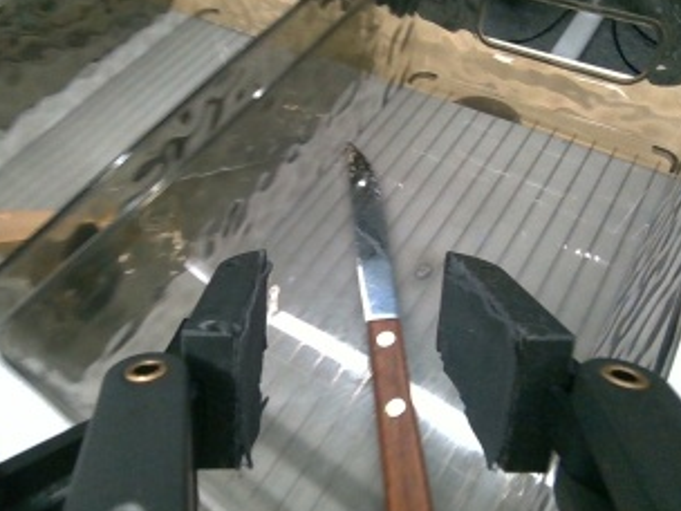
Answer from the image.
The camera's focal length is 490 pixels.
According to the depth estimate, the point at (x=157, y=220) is 16.7cm from the camera.
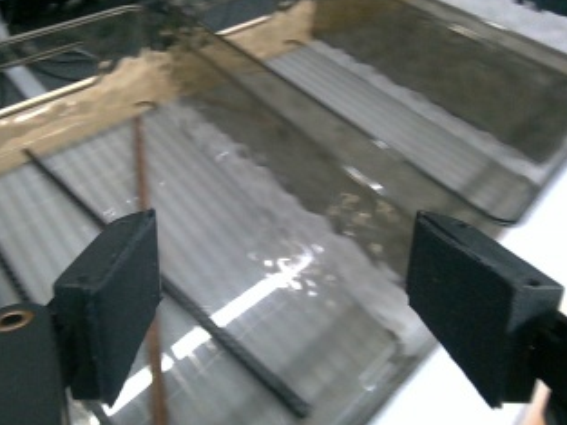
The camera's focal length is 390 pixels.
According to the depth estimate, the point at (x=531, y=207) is 18.2cm from the camera.
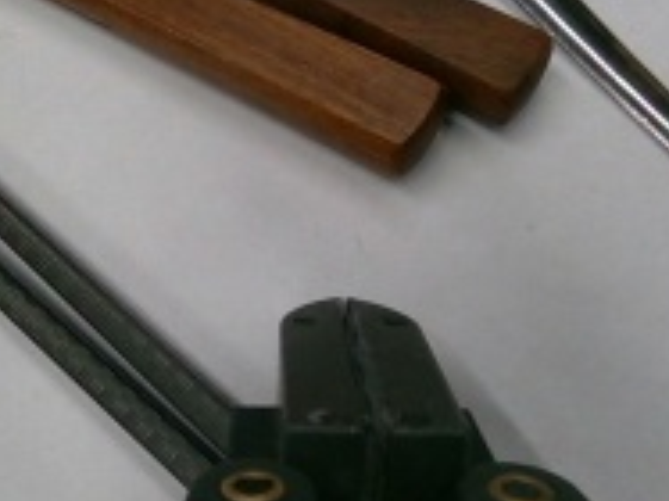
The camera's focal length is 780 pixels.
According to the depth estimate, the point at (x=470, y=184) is 12.9cm from the camera.
